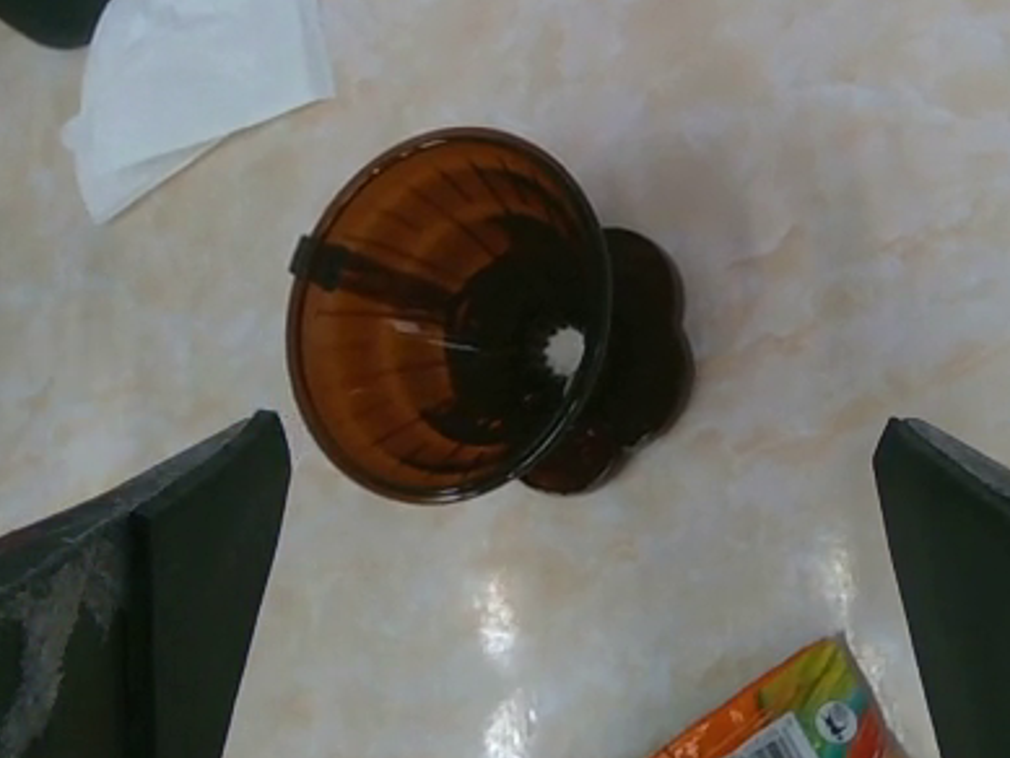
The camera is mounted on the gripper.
Input: the amber-brown dripper at (479, 320) how wide
Output: 0.122m
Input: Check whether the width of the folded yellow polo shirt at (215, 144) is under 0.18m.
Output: I don't see a folded yellow polo shirt.
